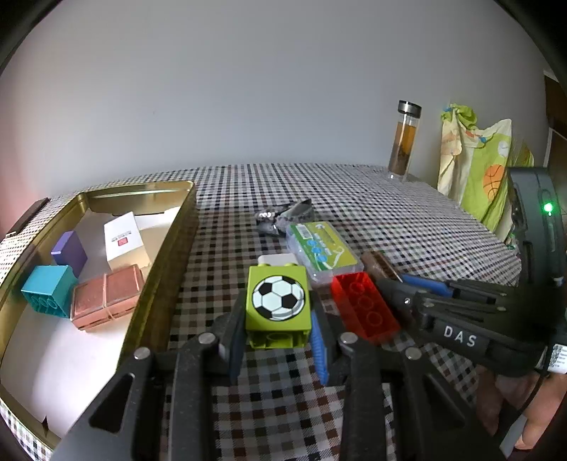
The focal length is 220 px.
> What's the z-distance of the spot at x=196, y=354 from the camera?
Approx. 6.7 cm.
> depth from camera for the spot at x=351, y=183
Approx. 41.9 cm.
> Of the two, the spot at x=191, y=122 and the spot at x=334, y=231, which one is farther back?
The spot at x=191, y=122.
> I want to know how far the spot at x=188, y=313 is from the camera.
Approx. 15.5 cm.
